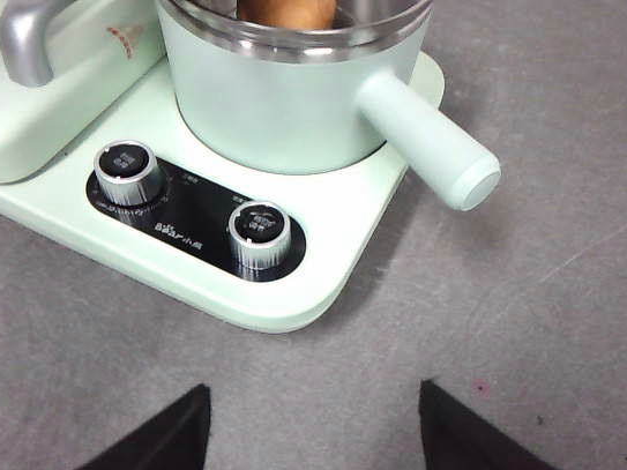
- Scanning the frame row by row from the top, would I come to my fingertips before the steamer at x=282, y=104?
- No.
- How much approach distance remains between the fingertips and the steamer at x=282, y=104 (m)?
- 0.183 meters from the fingertips.
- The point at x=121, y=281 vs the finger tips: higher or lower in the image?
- The point at x=121, y=281 is higher in the image.
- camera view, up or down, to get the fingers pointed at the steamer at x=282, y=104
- Needs to go up.
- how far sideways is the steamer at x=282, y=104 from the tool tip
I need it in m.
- 0.017 meters left, roughly.
